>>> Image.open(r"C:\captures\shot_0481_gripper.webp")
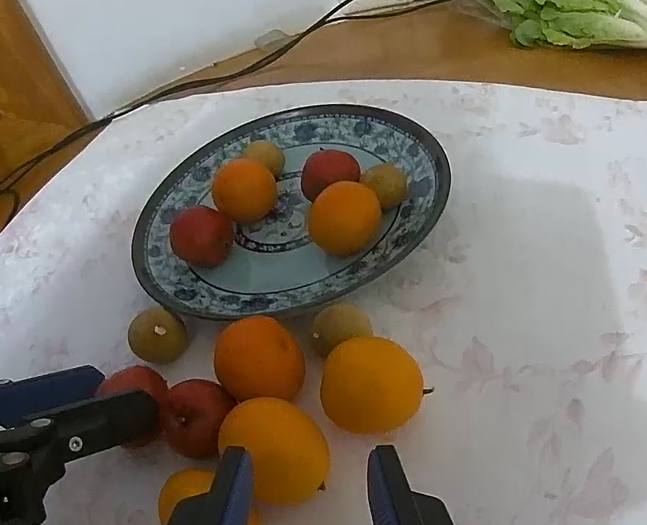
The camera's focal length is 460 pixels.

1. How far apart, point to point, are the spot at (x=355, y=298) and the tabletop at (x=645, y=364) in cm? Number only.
13.1
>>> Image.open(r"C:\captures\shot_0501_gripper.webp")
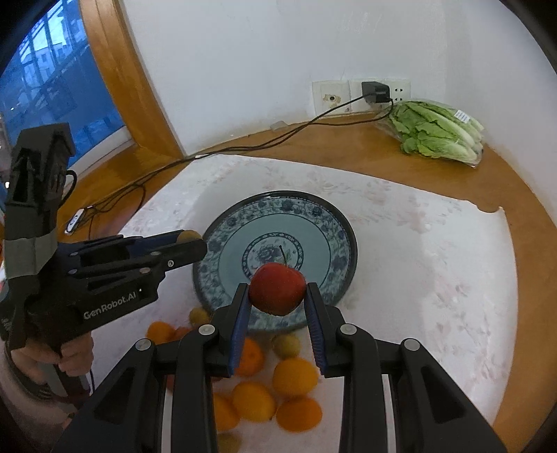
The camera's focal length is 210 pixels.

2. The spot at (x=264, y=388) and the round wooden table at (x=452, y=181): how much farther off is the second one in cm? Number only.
11.9
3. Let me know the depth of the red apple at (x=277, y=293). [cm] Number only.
10.3
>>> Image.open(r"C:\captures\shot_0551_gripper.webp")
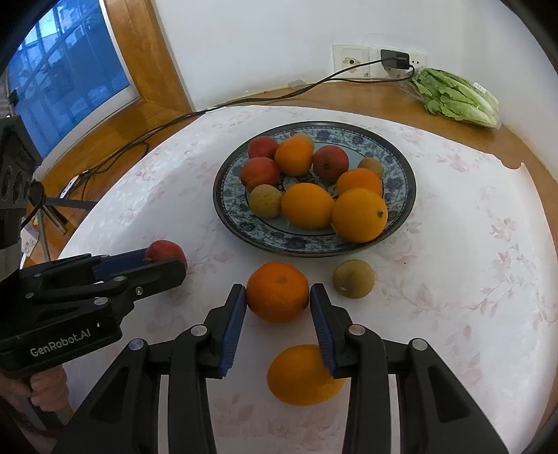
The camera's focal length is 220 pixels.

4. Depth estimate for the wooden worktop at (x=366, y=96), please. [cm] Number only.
31.8
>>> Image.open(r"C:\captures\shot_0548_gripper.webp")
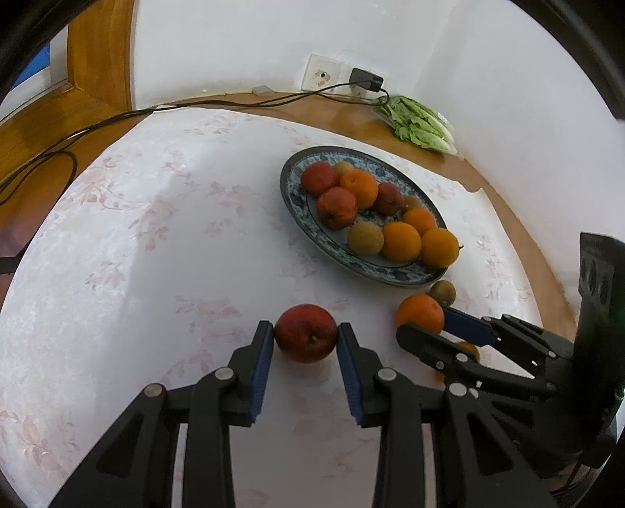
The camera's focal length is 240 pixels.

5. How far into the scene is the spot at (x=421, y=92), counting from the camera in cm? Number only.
53.8
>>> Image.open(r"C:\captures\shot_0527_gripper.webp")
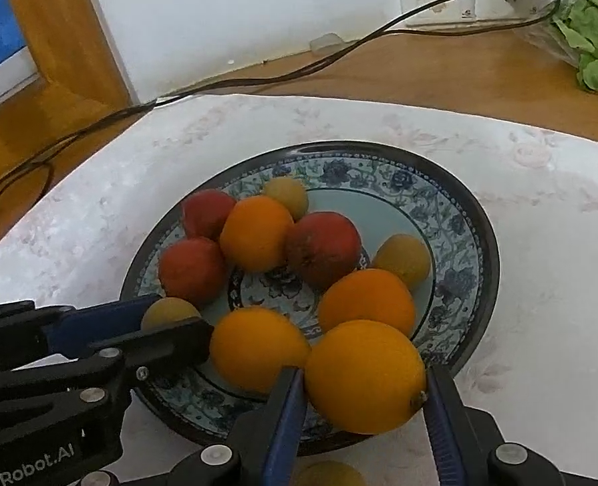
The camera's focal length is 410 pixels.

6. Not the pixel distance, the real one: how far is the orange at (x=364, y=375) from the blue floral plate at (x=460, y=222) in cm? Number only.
10.3
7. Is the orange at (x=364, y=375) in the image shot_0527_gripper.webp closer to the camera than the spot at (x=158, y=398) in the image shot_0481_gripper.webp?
Yes.
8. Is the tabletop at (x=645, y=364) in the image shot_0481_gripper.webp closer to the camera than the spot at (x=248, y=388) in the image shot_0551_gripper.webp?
No.
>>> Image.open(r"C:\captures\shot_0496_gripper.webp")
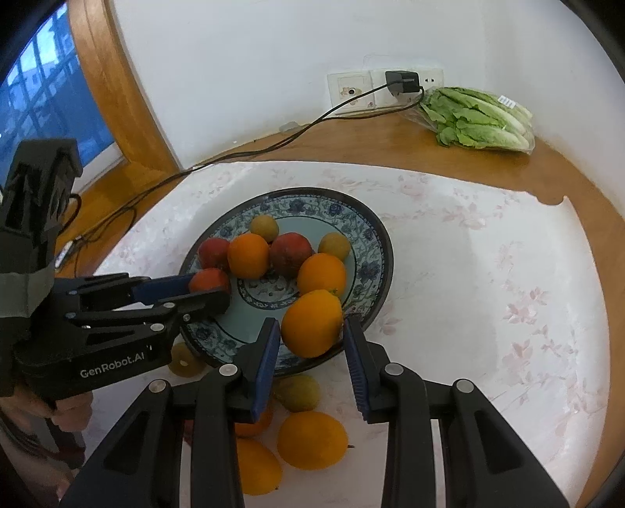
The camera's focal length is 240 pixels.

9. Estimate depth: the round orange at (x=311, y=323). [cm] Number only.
11.3
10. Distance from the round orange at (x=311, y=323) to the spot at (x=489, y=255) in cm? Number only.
15.7
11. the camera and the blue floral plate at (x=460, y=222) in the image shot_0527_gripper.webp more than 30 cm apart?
No.
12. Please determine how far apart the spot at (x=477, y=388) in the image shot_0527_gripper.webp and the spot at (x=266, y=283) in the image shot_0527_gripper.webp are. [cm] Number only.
10.5
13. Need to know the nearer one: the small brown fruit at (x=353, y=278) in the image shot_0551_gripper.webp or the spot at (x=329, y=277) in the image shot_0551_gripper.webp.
small brown fruit at (x=353, y=278) in the image shot_0551_gripper.webp
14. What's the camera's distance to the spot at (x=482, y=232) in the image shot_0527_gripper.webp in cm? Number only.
16.3
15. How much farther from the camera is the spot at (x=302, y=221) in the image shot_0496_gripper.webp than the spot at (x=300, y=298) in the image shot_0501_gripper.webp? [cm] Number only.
11.2
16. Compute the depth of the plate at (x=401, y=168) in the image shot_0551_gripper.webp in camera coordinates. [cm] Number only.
16.2
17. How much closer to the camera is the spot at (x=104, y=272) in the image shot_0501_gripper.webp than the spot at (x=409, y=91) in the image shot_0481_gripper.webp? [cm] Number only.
24.3
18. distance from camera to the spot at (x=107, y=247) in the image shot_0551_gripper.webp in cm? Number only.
19.5
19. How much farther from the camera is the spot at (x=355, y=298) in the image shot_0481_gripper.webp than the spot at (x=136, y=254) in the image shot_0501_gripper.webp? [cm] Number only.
5.8
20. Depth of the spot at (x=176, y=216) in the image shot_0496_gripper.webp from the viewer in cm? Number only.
29.3
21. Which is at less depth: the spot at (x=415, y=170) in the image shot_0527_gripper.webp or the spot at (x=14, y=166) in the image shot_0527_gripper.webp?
spot at (x=415, y=170) in the image shot_0527_gripper.webp
